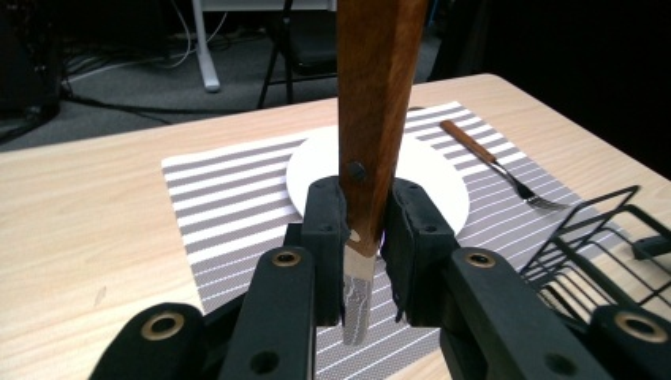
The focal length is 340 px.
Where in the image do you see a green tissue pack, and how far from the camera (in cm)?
Can't see any green tissue pack.
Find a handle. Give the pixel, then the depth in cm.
(x=380, y=95), 7.1 cm
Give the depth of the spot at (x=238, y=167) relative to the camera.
Around 39.5 cm.
